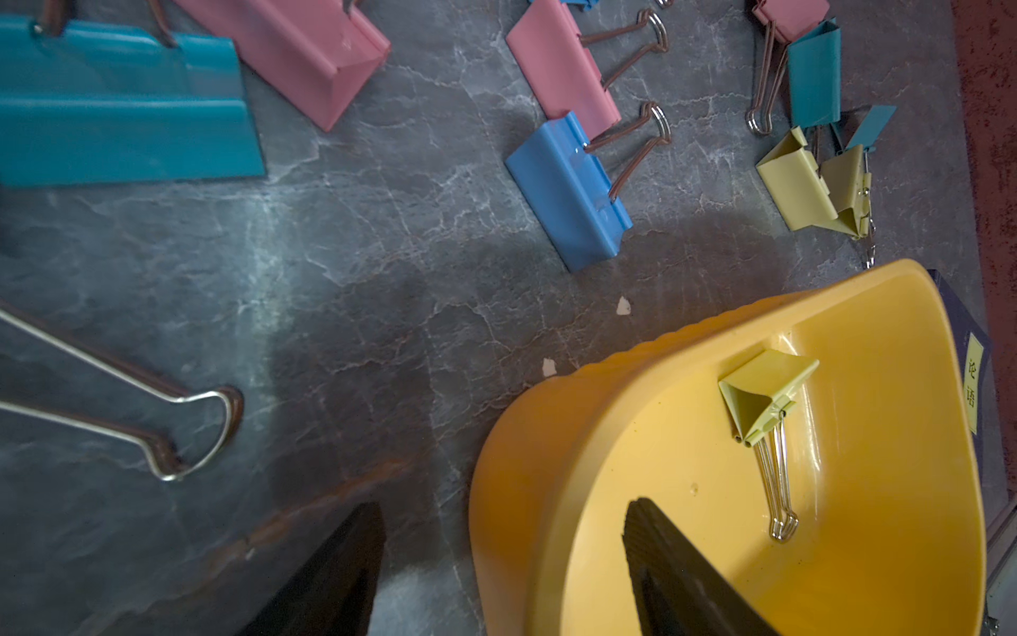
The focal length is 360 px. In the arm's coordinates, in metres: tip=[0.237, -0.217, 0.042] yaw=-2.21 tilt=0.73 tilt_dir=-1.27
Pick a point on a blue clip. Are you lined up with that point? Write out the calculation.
Blue clip: pixel (118, 107)
Going straight down, the gripper lands at: (470, 487)
Offset right in the picture ≈ -0.084 m
Offset up in the picture ≈ 0.088 m
Picture right, in the arm's axes = (cos(yaw), sin(yaw)) = (cos(-2.21), sin(-2.21)) = (-0.597, -0.803)
Picture up, in the arm's axes = (-sin(yaw), cos(yaw)) = (0.803, -0.597)
Move = offset right × picture right + offset up × picture up = -0.084 × (-0.597, -0.803) + 0.088 × (0.803, -0.597) = (0.121, 0.015) m
Target = tip + move = (0.237, -0.217) + (0.121, 0.015) = (0.358, -0.202) m
Distance to move = √(0.121² + 0.015²) = 0.122 m
Lined up (within 0.02 m)? 0.122 ≥ 0.02, so no
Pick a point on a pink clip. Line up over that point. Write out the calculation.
Pink clip: pixel (315, 51)
Going straight down, the gripper lands at: (470, 487)
Offset right in the picture ≈ -0.049 m
Offset up in the picture ≈ 0.112 m
Picture right, in the arm's axes = (cos(yaw), sin(yaw)) = (cos(-2.21), sin(-2.21)) = (-0.597, -0.803)
Picture up, in the arm's axes = (-sin(yaw), cos(yaw)) = (0.803, -0.597)
Move = offset right × picture right + offset up × picture up = -0.049 × (-0.597, -0.803) + 0.112 × (0.803, -0.597) = (0.119, -0.028) m
Target = tip + move = (0.237, -0.217) + (0.119, -0.028) = (0.356, -0.245) m
Distance to move = √(0.119² + (-0.028)²) = 0.122 m
Already lined up (within 0.02 m)? 0.122 ≥ 0.02, so no
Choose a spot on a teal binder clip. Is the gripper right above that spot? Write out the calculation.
Teal binder clip: pixel (813, 54)
Going straight down, the gripper lands at: (470, 487)
Offset right in the picture ≈ 0.224 m
Offset up in the picture ≈ 0.216 m
Picture right, in the arm's axes = (cos(yaw), sin(yaw)) = (cos(-2.21), sin(-2.21)) = (-0.597, -0.803)
Picture up, in the arm's axes = (-sin(yaw), cos(yaw)) = (0.803, -0.597)
Move = offset right × picture right + offset up × picture up = 0.224 × (-0.597, -0.803) + 0.216 × (0.803, -0.597) = (0.040, -0.309) m
Target = tip + move = (0.237, -0.217) + (0.040, -0.309) = (0.277, -0.526) m
Distance to move = √(0.040² + (-0.309)²) = 0.312 m
Lined up (within 0.02 m)? 0.312 ≥ 0.02, so no
